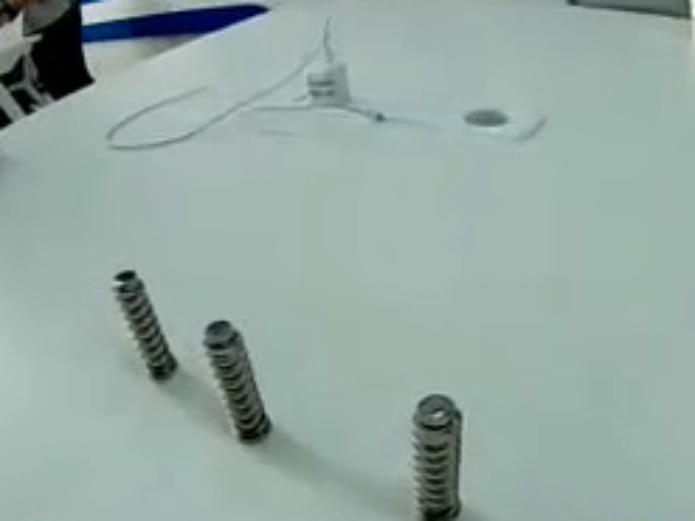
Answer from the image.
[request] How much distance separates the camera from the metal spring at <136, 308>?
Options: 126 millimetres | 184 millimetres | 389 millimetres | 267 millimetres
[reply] 267 millimetres
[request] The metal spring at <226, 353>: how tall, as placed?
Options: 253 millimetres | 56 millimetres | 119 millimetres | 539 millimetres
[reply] 56 millimetres
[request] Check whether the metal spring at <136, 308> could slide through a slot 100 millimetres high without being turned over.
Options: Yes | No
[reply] Yes
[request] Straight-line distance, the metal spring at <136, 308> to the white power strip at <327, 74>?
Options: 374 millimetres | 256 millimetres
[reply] 374 millimetres
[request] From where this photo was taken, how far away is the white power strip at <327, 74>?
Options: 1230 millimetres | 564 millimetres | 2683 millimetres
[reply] 564 millimetres
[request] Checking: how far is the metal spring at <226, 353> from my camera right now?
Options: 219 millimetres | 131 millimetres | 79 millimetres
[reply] 219 millimetres
